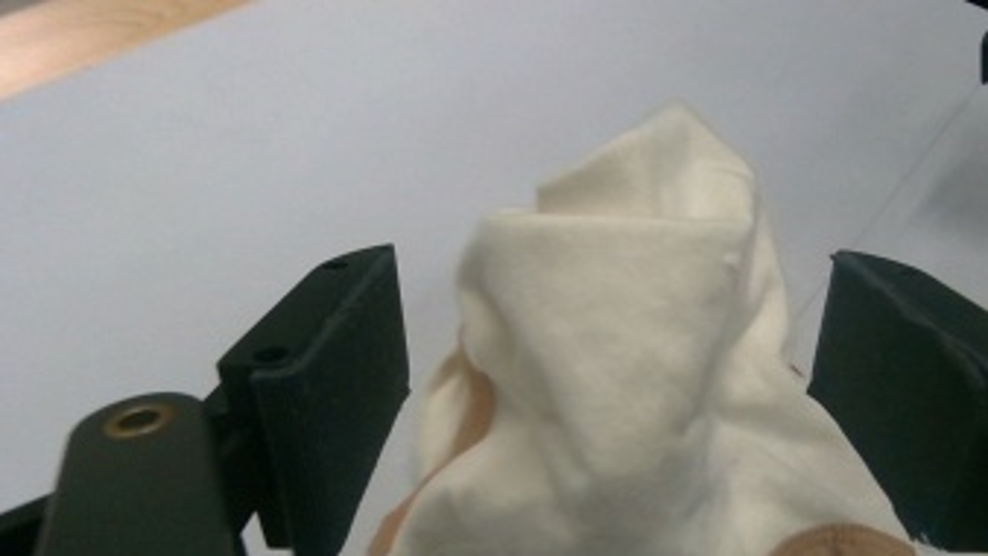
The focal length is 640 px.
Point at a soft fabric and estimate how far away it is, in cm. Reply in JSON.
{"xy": [644, 472], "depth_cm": 11.6}
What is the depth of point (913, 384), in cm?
8.9
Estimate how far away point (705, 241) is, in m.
0.124
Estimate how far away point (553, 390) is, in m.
0.121
